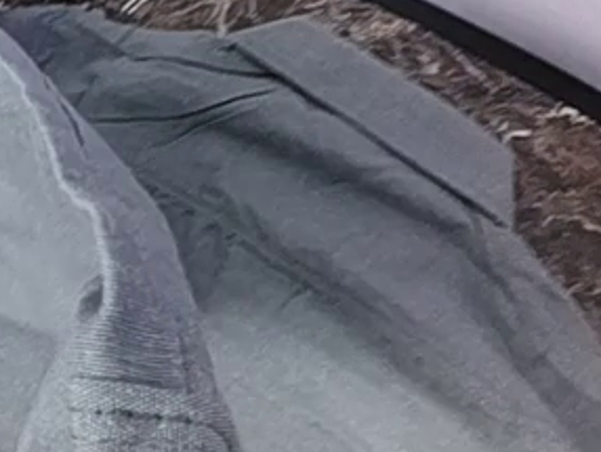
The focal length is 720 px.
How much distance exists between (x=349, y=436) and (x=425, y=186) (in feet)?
0.400

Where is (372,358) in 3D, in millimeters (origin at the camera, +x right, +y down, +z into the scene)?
(32, 57, 308)

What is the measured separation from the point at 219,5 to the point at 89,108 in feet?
0.345

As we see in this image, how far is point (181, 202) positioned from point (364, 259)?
0.093m

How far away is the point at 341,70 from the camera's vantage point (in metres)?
0.374

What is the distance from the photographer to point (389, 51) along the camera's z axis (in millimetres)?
395

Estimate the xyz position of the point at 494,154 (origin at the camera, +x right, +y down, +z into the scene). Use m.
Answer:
(0.099, -0.034, 0.356)

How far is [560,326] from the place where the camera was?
320 millimetres

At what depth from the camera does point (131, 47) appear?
397 mm

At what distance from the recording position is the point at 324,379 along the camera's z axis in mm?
309

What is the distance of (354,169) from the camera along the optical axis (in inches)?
13.74

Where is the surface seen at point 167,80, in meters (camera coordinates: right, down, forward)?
(-0.072, -0.078, 0.377)

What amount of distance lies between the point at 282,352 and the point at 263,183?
0.275 ft

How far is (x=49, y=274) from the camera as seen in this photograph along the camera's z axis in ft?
1.058

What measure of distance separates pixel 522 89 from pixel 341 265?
0.485 feet

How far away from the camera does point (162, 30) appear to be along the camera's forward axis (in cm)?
40.8

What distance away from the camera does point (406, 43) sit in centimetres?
39.7
